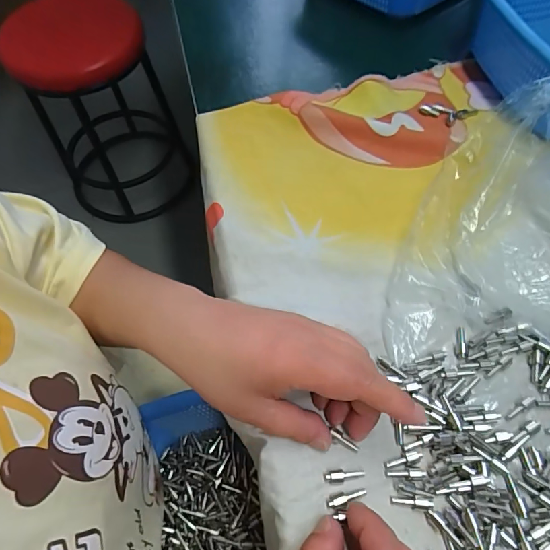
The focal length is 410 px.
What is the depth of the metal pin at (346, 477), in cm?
24.1
